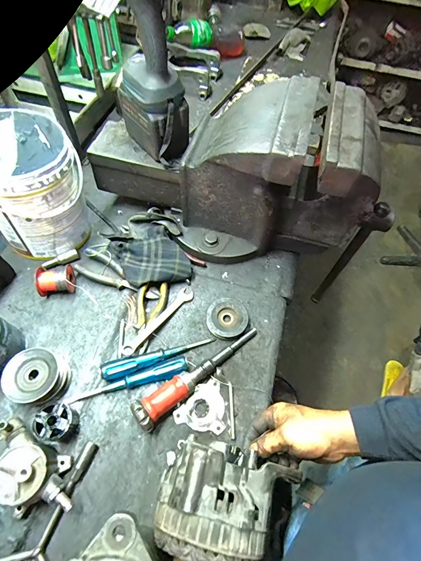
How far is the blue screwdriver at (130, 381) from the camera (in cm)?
48.7
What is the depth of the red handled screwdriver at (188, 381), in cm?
49.7
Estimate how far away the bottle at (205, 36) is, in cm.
93.8
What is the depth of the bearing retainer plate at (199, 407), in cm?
48.6
